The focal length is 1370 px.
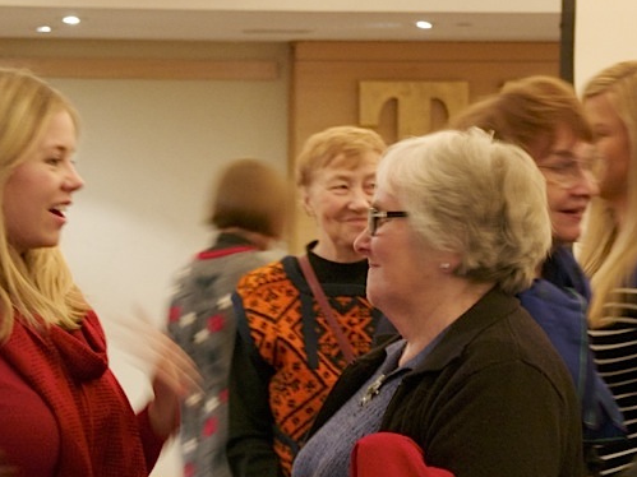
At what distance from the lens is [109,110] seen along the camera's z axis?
9250 mm

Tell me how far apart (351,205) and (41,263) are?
1.15 meters

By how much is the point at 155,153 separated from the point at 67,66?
824 mm

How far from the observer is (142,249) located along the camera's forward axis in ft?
30.6

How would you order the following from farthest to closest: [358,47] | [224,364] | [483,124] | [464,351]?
[358,47], [224,364], [483,124], [464,351]

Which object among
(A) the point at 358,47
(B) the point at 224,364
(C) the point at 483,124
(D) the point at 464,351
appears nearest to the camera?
(D) the point at 464,351

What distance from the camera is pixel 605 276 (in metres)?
2.88

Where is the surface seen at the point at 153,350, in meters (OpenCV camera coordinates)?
(-0.28, 0.19, 2.33)

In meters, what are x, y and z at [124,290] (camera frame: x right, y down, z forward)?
(-1.31, 0.35, 9.21)

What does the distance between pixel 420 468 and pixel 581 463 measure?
0.33 metres

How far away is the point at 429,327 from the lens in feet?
7.13

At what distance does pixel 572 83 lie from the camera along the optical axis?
4.82 m

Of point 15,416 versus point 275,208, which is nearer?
point 15,416

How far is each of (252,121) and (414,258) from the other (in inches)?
287

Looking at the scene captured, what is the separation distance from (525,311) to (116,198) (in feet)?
24.2

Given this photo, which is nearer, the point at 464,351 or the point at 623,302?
the point at 464,351

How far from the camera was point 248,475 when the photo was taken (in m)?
3.22

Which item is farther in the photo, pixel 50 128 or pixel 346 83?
pixel 346 83

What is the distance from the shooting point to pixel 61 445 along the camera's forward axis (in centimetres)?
216

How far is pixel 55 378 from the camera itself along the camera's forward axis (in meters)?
2.20

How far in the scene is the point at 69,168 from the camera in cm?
234

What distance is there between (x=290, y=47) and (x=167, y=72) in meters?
0.84

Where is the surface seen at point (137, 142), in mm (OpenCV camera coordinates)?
(-1234, -656, 9319)
